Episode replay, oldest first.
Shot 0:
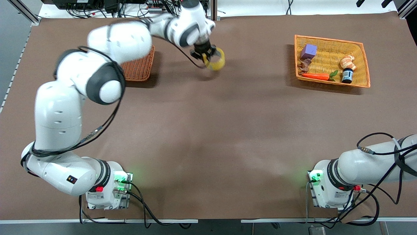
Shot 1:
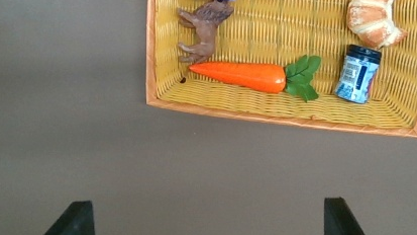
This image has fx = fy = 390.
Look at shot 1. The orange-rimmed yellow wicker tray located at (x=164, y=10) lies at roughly 0.548 m from the camera.
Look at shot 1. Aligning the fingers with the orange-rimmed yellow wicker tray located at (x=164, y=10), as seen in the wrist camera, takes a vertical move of 0.087 m up.
